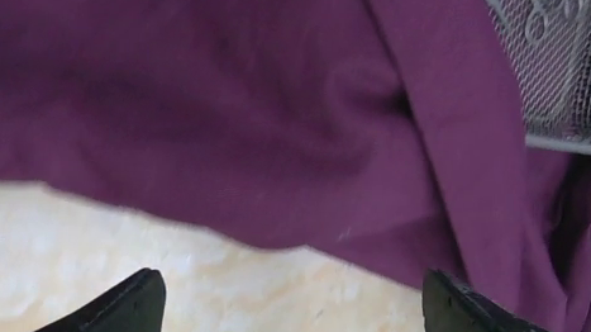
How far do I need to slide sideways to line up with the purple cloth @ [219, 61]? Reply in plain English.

Probably 1.2 inches to the left.

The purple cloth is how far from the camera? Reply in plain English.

Around 9.5 inches.

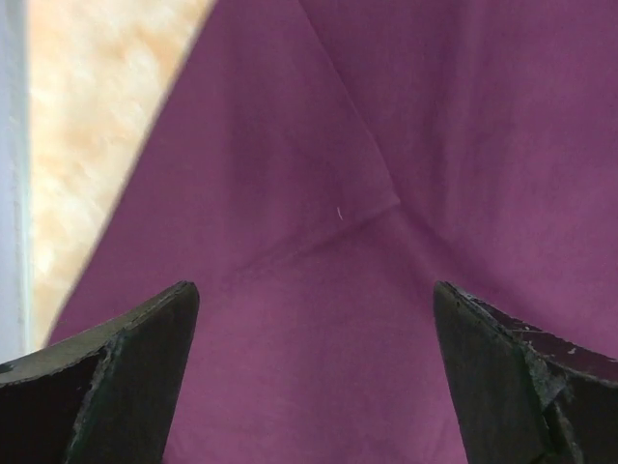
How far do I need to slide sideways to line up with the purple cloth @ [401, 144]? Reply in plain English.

Probably 1.8 inches to the right.

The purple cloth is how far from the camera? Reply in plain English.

Around 8.6 inches.

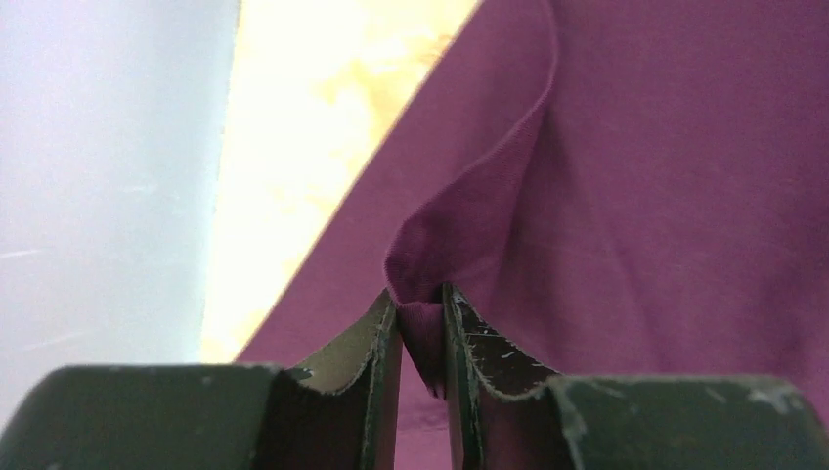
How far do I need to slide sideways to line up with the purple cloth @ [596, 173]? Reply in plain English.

Probably 2.2 inches to the right.

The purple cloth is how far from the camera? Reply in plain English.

Around 5.3 inches.

